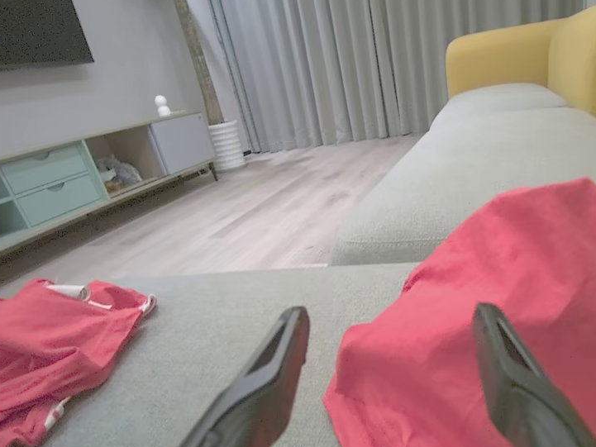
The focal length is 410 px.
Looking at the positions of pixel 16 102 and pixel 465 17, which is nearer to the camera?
pixel 16 102

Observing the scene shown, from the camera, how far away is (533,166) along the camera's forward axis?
65.8cm

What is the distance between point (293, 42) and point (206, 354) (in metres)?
3.75

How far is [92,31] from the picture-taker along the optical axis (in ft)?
9.50

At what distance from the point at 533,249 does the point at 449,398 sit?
0.08 metres

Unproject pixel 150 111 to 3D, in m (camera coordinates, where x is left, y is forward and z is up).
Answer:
(0.986, 3.221, 0.751)

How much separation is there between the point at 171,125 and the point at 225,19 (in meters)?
1.52

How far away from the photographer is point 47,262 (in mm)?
2152

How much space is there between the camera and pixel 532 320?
0.15 meters

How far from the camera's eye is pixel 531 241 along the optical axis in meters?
0.18

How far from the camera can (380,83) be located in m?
3.53

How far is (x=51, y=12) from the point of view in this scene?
2591mm

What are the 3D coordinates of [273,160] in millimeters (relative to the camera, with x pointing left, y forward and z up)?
(186, 3606, 507)

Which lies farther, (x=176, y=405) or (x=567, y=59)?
(x=567, y=59)

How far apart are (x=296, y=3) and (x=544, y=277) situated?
12.662 ft

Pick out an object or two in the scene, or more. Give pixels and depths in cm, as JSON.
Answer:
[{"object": "TV cabinet", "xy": [21, 187], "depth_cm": 207.5}]

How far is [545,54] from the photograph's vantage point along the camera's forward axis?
2214 mm

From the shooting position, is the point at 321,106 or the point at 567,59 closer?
the point at 567,59
